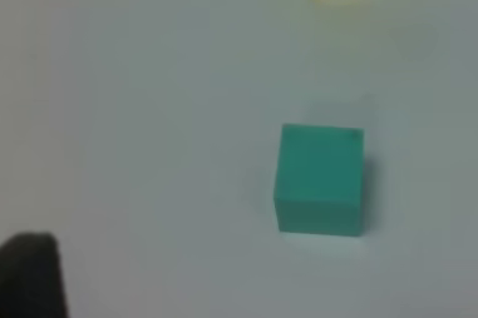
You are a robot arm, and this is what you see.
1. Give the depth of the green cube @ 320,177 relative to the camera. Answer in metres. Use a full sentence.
The green cube @ 320,177 is at a depth of 0.356 m.
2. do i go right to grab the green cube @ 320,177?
Yes
